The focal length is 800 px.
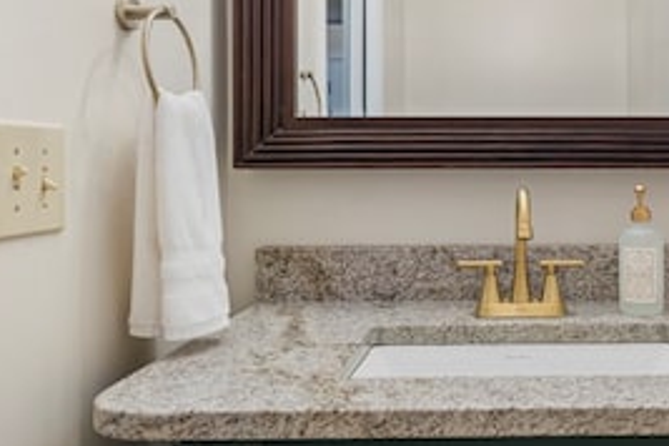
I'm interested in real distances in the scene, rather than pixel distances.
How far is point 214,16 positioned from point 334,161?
1.06 feet

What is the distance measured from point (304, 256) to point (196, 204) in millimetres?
369

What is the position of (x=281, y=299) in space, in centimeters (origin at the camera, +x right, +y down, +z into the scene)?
(-8, 13, 144)

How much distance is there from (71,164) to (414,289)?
23.8 inches

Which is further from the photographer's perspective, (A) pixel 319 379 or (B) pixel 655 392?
(A) pixel 319 379

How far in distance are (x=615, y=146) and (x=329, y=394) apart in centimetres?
71

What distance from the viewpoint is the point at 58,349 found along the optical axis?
1.01m

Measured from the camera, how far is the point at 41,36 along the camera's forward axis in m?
0.95

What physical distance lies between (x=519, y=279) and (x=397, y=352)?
24 centimetres

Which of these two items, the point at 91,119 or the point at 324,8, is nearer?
the point at 91,119

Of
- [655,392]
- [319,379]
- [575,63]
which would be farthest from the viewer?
[575,63]

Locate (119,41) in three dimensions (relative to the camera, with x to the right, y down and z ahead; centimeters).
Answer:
(-27, -24, 113)

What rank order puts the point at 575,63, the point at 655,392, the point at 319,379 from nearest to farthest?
the point at 655,392
the point at 319,379
the point at 575,63

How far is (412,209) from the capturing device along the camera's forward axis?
1.42 meters

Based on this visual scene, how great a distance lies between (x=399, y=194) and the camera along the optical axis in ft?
4.67

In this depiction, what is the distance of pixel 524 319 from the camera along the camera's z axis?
1.22 meters

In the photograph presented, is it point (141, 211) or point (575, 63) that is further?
point (575, 63)

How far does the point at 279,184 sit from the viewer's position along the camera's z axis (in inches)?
57.5

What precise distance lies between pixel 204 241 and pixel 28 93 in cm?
28

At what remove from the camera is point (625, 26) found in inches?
51.5

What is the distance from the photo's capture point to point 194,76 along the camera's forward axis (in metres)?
1.28

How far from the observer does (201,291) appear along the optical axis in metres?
1.09

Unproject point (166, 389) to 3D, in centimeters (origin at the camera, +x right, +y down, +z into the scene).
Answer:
(-17, 17, 93)
